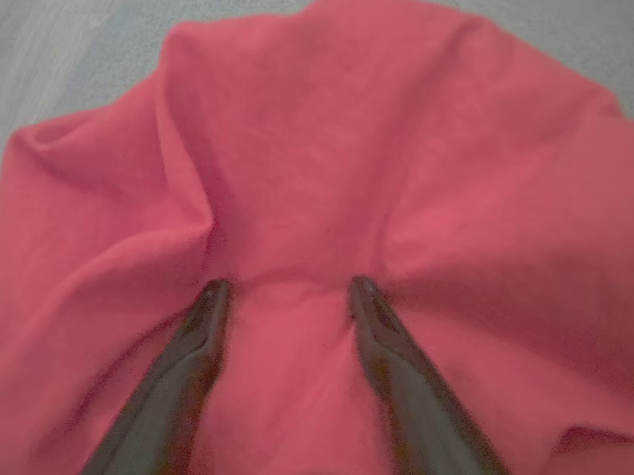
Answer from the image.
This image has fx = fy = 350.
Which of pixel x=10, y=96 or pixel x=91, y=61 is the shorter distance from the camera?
The closer one is pixel x=91, y=61.
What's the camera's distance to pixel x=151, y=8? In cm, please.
Its depth is about 20.9 centimetres.
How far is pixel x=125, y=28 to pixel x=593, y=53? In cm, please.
Estimated: 25.4 centimetres.
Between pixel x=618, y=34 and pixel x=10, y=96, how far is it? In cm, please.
Around 91.0 centimetres, point to point.
